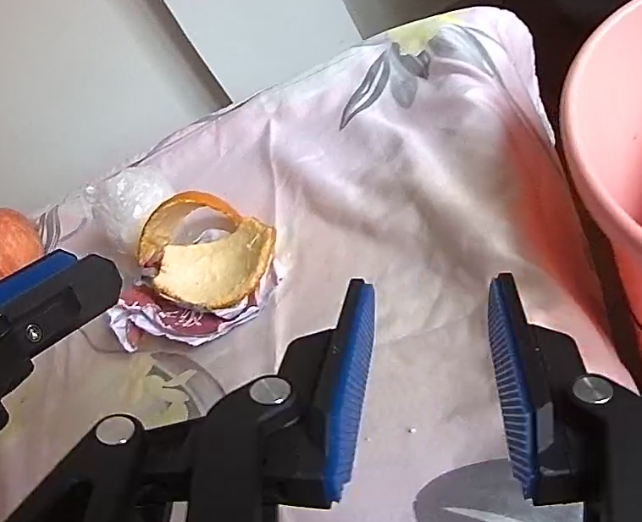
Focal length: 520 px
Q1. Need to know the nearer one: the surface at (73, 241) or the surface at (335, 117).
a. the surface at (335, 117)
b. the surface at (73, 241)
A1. a

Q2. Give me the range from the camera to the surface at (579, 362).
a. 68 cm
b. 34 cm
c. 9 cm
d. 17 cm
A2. c

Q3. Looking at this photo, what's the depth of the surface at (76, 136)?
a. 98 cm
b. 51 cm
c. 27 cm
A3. a

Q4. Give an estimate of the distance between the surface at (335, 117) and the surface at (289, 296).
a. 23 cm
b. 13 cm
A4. b

